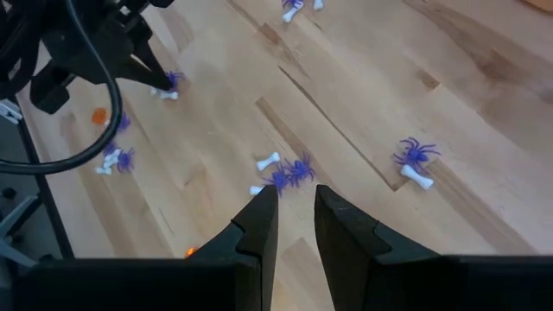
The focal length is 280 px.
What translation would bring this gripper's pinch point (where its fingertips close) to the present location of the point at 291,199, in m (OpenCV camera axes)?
(0.006, 0.025, 0.156)

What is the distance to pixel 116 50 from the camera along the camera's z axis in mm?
224

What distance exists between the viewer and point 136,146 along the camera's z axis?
354mm

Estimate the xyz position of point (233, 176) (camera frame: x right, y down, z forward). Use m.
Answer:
(-0.042, 0.024, 0.293)

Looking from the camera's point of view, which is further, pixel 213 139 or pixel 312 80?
pixel 213 139

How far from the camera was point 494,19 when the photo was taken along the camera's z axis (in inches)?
8.71

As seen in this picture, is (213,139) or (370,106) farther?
(213,139)

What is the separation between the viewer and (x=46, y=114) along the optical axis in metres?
0.444

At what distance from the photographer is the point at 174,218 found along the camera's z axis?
0.315 meters

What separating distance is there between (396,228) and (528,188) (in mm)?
95

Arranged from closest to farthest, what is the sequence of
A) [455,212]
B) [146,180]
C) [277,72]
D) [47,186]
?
[455,212]
[277,72]
[146,180]
[47,186]

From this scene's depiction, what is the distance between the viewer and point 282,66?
0.289 m

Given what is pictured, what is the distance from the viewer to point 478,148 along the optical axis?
21.3 centimetres

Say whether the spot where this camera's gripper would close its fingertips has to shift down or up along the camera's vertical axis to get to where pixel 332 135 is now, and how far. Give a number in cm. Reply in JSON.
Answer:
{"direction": "up", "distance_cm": 3.5}

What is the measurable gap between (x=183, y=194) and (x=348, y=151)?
186 mm

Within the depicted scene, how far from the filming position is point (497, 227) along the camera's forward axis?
0.202 m

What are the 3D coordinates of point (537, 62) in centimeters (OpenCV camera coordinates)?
(19.7, -6.8, 20.7)

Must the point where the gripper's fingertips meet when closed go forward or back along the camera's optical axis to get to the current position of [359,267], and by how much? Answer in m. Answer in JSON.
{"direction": "back", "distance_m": 0.043}

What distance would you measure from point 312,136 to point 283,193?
61 mm

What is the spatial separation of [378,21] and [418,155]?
0.424 ft

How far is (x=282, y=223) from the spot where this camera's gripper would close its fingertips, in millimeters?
163

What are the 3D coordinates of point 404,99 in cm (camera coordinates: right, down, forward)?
(11.2, -4.6, 23.9)

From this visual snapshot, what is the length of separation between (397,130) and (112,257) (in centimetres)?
35.4

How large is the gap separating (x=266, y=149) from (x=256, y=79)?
0.078 metres

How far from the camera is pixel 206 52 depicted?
331mm

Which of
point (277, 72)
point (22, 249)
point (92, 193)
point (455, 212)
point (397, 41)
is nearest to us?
point (455, 212)

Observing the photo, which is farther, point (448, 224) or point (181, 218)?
point (181, 218)
